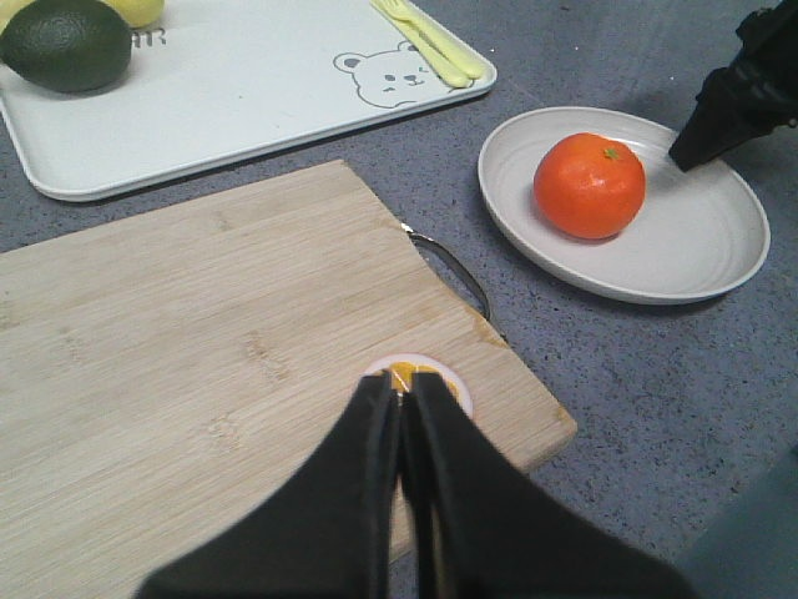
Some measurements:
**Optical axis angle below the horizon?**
49 degrees.

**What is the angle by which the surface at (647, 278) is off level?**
2 degrees.

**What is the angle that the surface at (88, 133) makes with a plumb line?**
90 degrees.

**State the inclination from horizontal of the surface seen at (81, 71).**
81 degrees.

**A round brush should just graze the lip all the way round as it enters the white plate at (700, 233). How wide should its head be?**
19.1 centimetres.

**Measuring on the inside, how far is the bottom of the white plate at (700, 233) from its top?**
2.6 centimetres.

